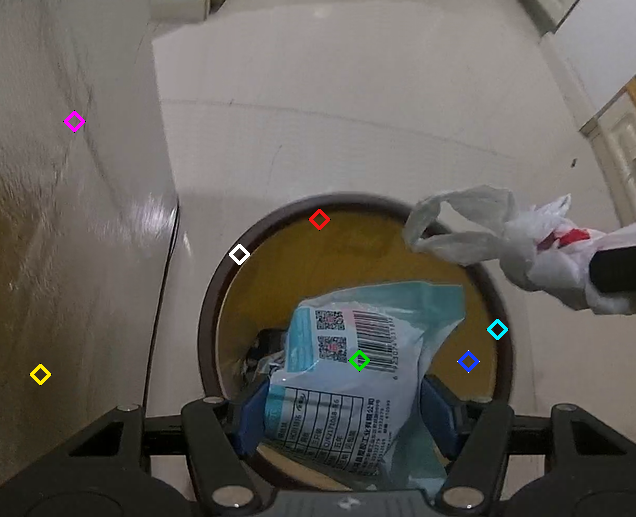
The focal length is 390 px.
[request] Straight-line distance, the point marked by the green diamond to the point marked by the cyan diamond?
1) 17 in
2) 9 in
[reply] 2
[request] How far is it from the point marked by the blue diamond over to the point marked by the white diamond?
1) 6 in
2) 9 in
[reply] 2
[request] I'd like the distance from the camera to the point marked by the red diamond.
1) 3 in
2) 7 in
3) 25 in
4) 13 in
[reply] 4
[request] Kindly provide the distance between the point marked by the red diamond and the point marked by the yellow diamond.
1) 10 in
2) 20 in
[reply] 1
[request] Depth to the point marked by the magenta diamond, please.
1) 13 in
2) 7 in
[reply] 2
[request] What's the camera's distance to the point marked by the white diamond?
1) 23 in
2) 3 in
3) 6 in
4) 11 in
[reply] 4
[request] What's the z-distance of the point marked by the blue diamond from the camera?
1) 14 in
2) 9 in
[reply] 1
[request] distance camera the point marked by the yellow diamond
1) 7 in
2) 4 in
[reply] 1
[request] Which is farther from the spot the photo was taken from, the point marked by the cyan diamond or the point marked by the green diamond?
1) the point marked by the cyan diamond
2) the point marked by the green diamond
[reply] 1
